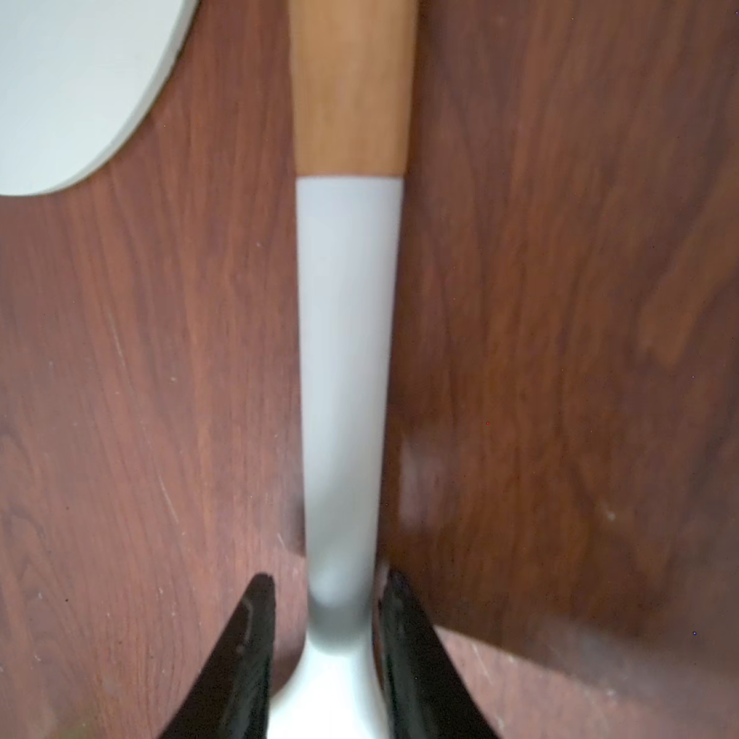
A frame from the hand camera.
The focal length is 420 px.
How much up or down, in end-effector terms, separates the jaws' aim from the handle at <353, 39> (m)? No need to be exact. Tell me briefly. 0.10 metres up in the wrist view.
